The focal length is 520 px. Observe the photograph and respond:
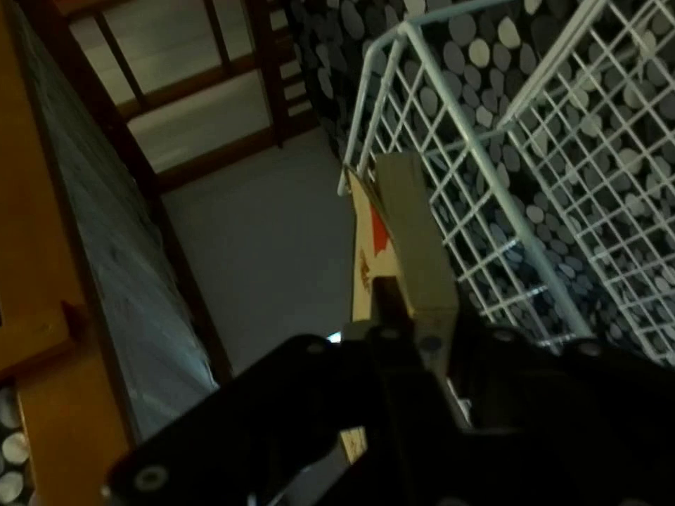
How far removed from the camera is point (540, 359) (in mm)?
121

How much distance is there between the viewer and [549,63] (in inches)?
17.65

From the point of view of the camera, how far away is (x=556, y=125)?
717 millimetres

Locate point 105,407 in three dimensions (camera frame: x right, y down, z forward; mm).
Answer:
(-229, 153, 500)

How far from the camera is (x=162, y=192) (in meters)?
1.934

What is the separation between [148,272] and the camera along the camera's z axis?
4.117ft

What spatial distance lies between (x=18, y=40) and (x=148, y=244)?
710 mm

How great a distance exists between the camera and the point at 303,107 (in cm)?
194.3

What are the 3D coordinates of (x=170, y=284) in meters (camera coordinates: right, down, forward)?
(-0.489, 0.094, 1.492)

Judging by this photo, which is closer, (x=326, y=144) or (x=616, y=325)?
(x=616, y=325)

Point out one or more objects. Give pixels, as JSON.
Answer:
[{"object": "shoe rack", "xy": [517, 218]}]

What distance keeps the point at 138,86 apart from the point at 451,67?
116.7 centimetres

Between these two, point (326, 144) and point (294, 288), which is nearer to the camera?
point (294, 288)

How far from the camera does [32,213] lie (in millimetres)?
613

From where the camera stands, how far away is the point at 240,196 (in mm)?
1936

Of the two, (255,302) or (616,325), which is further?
(255,302)

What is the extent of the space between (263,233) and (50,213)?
1271mm

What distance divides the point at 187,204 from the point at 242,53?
22.89 inches
